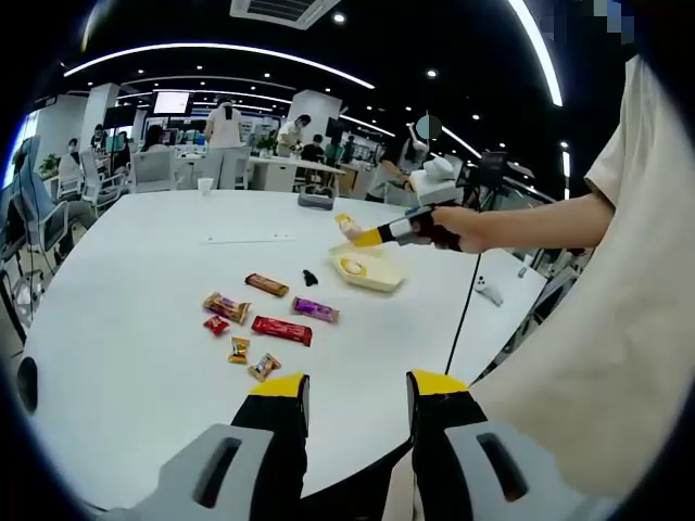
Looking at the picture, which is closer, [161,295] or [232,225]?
[161,295]

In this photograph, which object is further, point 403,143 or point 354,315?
point 403,143

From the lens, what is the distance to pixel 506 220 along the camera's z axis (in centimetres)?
26.7

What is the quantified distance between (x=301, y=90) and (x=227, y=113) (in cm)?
402.4

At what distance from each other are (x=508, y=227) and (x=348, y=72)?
450.5 cm

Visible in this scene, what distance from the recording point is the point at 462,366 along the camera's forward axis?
376 millimetres

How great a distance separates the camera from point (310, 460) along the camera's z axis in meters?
0.182

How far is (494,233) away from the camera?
11.10 inches

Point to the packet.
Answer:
(348,225)

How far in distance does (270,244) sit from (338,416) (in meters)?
0.477

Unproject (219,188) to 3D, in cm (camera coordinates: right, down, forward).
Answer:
(-146.6, -86.1, 211.2)

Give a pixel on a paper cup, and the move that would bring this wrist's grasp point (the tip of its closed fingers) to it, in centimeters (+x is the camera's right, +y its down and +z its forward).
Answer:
(205, 186), offset (-62.1, -39.1, 65.8)

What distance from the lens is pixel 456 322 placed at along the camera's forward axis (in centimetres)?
50.4

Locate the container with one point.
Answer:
(375,277)

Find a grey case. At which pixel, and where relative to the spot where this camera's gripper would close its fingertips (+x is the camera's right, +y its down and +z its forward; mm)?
[316,200], offset (-166, -353, 882)

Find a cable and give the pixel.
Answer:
(464, 315)

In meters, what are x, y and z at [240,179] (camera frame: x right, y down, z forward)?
(-1.392, -1.072, 2.444)

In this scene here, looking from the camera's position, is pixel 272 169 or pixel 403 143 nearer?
pixel 403 143

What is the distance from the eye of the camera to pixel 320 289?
1.592 feet

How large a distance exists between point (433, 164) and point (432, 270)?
47.4 centimetres

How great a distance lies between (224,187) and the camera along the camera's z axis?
7.011 feet

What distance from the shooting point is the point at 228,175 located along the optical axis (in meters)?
2.091
